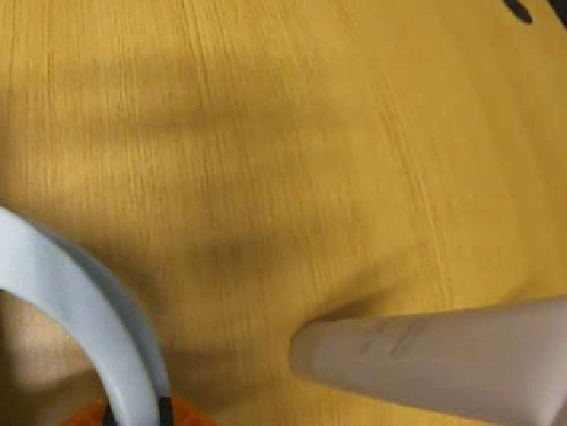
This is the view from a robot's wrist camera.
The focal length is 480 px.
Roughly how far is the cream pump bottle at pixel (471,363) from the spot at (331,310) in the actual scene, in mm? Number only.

118

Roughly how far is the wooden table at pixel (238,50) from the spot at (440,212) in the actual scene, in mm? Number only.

162

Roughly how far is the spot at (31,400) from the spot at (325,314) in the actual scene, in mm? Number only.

144

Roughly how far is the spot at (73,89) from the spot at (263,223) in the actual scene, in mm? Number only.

118

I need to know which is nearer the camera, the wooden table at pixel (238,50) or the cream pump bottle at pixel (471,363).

cream pump bottle

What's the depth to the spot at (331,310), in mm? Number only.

230

